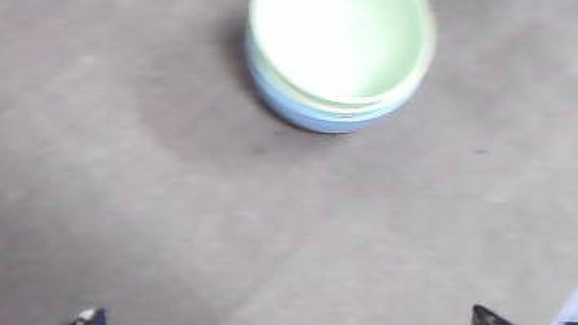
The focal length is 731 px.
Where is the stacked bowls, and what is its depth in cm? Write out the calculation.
Position in the image: (339, 37)
Edge pixels: (244, 38), (435, 38)
Span in pixels = 435 - 244 = 191 px
Actual span ≈ 15.2 cm
Distance = focal length × actual span / span in pixels = 731 × 15.2 / 191 = 58.2 cm
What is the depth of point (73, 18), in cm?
62.6
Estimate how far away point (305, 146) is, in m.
0.594
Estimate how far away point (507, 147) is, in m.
0.619
